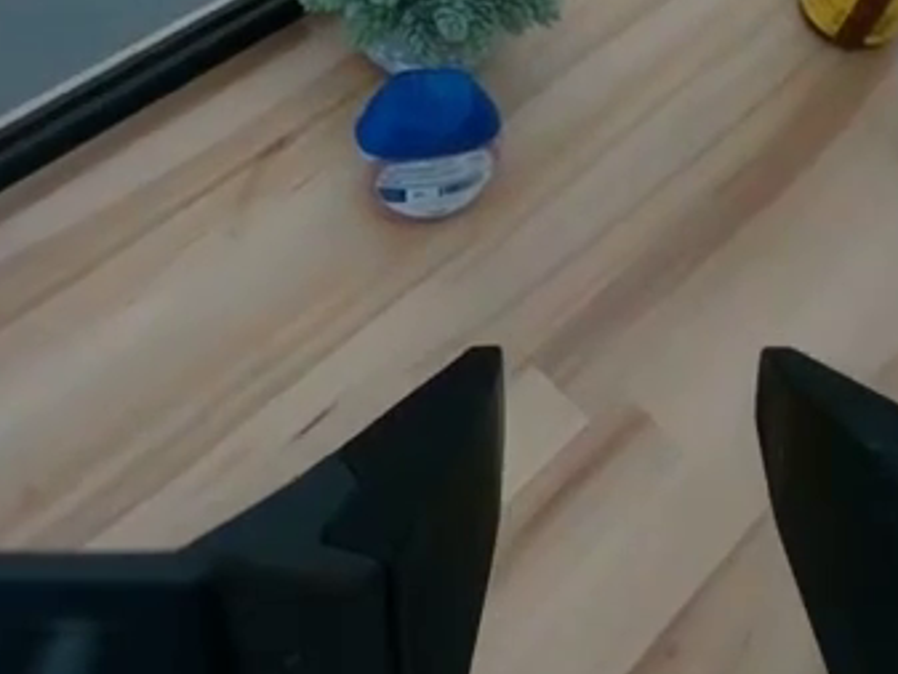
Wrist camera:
(1) The blue-capped bottle located at column 427, row 129: how wide?
(A) 118 millimeters (B) 35 millimeters (C) 64 millimeters
Solution: (C) 64 millimeters
(2) Tell me the distance from the viewpoint to the blue-capped bottle located at column 427, row 129.
(A) 206 millimeters (B) 105 millimeters (C) 404 millimeters
Solution: (C) 404 millimeters
